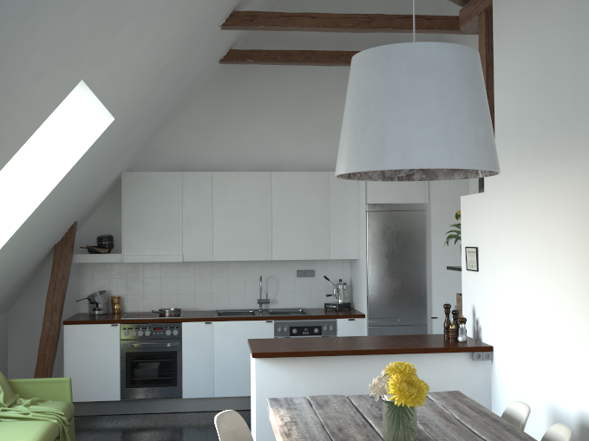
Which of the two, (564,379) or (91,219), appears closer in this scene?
(564,379)

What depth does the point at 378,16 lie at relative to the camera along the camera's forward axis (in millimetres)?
6659

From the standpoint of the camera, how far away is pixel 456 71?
3028 mm

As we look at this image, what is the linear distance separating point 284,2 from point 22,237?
4009 mm

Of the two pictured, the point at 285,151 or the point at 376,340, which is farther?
the point at 285,151

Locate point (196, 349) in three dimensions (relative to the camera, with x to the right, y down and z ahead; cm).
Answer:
(-95, 125, 745)

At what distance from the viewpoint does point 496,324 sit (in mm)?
5293

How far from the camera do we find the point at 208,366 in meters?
7.46

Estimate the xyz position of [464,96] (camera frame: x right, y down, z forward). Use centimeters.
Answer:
(67, -49, 302)

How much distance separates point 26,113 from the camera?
3.91 meters

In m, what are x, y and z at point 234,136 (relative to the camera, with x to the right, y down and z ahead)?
(-0.64, -0.91, 8.28)

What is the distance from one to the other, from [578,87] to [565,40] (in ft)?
1.05

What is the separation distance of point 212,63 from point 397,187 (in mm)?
2220

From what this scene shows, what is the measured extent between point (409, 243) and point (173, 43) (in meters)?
3.29

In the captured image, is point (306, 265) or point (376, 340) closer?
point (376, 340)

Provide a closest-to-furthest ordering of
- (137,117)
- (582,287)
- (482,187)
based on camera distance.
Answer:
1. (582,287)
2. (482,187)
3. (137,117)

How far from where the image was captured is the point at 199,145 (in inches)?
325

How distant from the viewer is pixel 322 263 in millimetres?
8348

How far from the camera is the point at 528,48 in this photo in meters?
4.71

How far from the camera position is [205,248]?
25.5 ft

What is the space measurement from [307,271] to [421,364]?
121 inches

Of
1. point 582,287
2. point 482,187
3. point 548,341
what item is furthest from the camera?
point 482,187

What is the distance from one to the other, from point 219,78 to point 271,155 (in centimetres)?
100
